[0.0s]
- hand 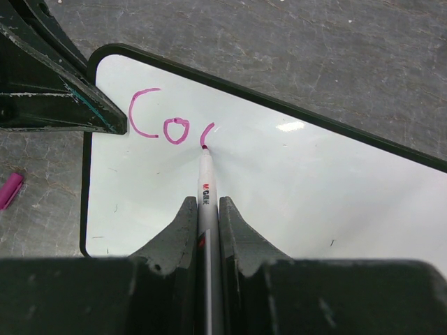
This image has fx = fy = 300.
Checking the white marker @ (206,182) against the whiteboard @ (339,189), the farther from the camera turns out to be the whiteboard.
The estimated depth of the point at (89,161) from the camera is 21.4 centimeters.
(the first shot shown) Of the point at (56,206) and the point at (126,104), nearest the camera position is the point at (126,104).
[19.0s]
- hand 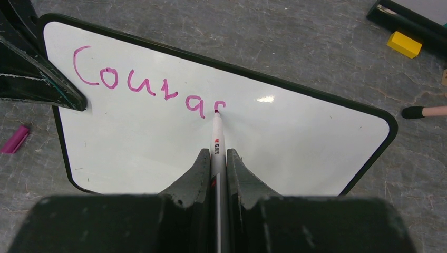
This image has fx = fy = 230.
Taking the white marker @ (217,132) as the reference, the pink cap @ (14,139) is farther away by 14.4 centimeters.
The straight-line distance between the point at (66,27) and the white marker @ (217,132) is 14.4 centimeters.
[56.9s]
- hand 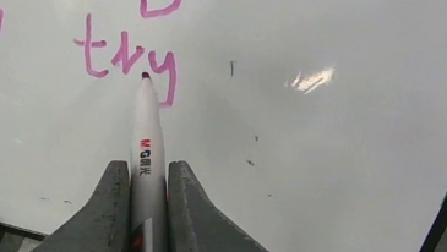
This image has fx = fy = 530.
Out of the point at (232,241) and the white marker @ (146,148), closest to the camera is the point at (232,241).
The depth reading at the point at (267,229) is 26.7 centimeters.
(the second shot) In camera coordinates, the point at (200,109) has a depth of 19.7 centimeters.
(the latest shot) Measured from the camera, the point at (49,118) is 25.0 centimeters away.
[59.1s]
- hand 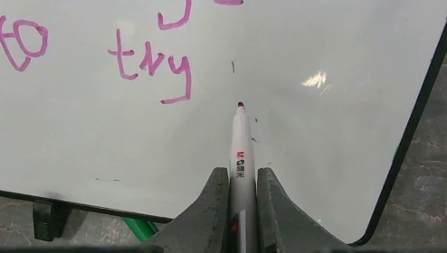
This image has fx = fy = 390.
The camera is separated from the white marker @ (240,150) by 15.9 centimeters.
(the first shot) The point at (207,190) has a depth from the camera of 14.9 centimeters.
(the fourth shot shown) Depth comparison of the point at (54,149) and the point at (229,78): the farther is the point at (54,149).
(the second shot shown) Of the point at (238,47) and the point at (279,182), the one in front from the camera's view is the point at (279,182).
